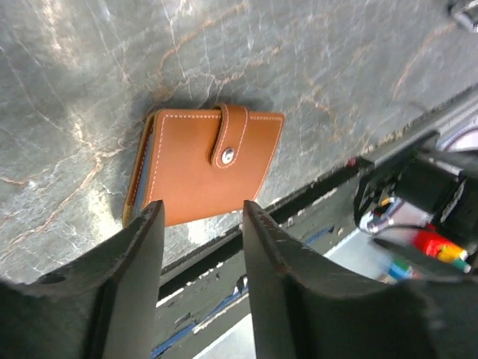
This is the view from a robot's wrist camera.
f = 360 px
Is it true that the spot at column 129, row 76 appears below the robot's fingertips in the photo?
no
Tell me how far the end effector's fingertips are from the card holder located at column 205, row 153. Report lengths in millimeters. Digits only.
62
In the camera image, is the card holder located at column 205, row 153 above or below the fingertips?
above
